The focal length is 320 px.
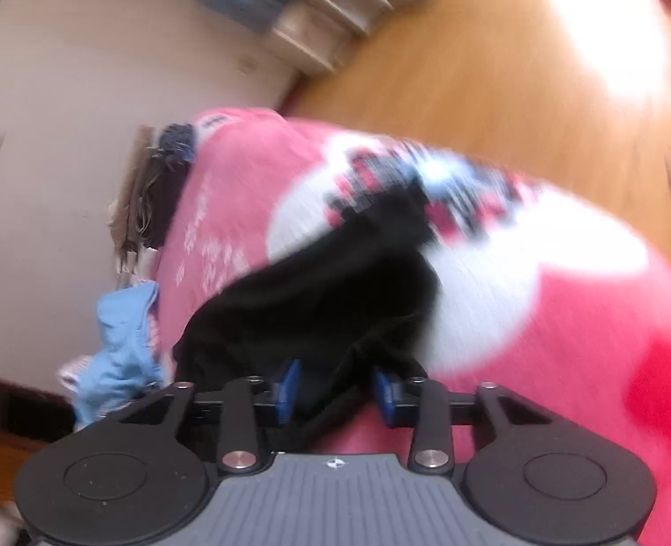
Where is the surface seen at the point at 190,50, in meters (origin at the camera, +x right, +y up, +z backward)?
(-0.659, 1.037, -1.159)

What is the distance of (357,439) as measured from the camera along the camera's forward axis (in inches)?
5.44

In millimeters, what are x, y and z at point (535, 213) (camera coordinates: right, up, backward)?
(99, 31, -141)

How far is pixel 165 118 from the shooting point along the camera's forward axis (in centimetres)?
127.3

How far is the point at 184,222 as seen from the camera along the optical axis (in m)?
0.502

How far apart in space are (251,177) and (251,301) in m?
0.182

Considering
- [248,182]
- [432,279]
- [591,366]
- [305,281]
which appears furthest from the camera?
[248,182]

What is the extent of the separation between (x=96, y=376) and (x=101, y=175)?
124.0 cm

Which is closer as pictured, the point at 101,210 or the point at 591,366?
the point at 591,366

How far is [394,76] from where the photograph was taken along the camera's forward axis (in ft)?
3.250

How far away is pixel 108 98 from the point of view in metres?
1.074

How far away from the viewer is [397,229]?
0.479 feet

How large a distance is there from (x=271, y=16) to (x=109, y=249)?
133.9cm

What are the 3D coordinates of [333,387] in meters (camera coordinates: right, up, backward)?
(-0.001, -0.053, -0.146)

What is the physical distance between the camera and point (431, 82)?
0.856m

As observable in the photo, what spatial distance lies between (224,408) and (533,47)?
1003mm

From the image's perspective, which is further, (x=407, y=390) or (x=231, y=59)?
(x=231, y=59)

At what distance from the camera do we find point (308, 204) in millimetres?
233

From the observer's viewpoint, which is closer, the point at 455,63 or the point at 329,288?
the point at 329,288

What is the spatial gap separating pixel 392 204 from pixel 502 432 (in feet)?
0.379

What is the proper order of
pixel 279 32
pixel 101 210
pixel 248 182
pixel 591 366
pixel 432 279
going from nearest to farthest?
pixel 591 366 < pixel 432 279 < pixel 248 182 < pixel 279 32 < pixel 101 210

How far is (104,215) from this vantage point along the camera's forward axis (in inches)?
51.45

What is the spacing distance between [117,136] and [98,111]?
0.165m
